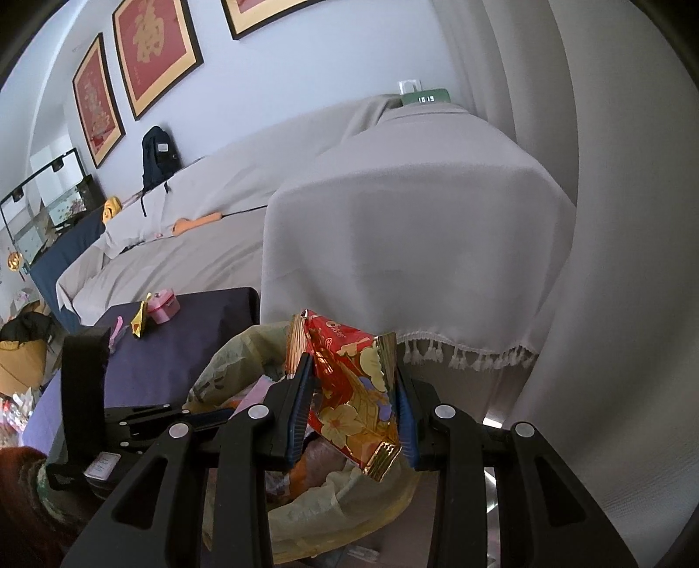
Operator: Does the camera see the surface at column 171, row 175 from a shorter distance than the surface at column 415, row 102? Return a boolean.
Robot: False
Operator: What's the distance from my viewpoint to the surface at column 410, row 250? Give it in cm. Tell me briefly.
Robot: About 24.2 cm from the camera.
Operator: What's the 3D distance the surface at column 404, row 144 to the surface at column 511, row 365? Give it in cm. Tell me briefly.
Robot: approx 30.2 cm
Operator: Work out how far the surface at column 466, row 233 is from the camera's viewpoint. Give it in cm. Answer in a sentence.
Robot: That's 21.3 cm.
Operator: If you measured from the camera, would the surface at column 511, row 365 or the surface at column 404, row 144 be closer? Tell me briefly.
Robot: The surface at column 404, row 144, it seems.
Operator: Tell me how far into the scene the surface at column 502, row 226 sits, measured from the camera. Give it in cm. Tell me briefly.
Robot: Looks like 19.5 cm.
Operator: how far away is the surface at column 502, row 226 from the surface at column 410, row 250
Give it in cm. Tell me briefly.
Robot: Best guess: 8.7 cm.
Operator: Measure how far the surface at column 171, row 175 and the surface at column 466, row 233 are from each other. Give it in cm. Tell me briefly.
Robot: Around 152.2 cm, point to point.
